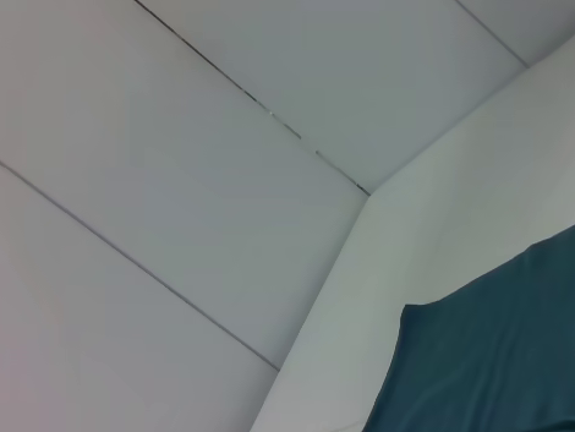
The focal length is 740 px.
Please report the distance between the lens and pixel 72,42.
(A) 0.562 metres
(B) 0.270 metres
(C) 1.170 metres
(C)
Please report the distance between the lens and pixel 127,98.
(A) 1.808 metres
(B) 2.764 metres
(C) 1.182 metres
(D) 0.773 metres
(C)
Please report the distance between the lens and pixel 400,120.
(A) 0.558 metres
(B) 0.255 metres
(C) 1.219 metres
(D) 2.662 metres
(C)
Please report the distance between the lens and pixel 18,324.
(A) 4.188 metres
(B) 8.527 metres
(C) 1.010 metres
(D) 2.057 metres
(C)
